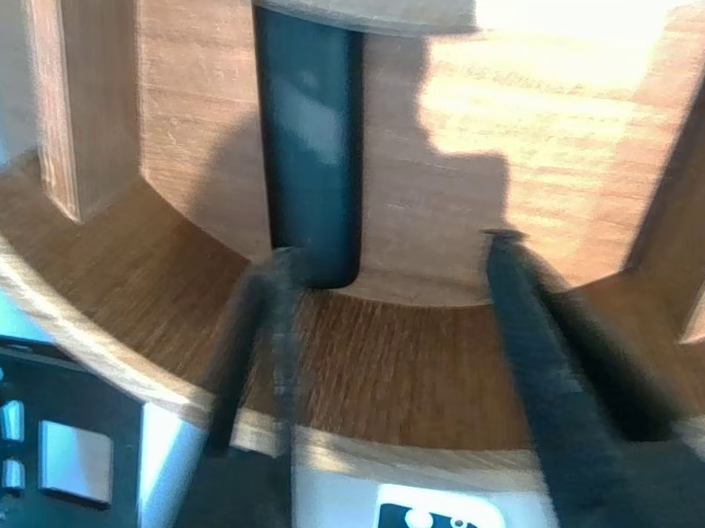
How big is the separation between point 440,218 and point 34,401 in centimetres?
32.3

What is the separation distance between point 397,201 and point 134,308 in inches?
5.37

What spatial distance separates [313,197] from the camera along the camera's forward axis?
0.282 metres

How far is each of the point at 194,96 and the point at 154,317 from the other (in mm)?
117

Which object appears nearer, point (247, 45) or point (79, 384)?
point (247, 45)

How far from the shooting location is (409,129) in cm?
27.7

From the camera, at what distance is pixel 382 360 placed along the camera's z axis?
0.909 feet

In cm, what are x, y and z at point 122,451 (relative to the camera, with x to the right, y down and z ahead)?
(-16.6, 13.5, 40.4)

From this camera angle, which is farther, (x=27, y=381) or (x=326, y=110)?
(x=27, y=381)

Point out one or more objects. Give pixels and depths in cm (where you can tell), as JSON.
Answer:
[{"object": "black remote", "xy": [310, 147], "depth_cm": 27.0}, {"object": "open drawer", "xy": [113, 281]}]

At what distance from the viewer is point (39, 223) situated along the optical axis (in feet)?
0.768

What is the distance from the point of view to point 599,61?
0.250m

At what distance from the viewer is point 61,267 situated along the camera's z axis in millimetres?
233

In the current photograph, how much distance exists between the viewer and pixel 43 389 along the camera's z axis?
15.72 inches

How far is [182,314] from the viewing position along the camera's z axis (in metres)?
0.257

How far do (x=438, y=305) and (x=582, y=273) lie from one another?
7.0cm

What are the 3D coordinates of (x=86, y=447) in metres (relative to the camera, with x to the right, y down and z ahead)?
(-0.196, 0.135, 0.411)
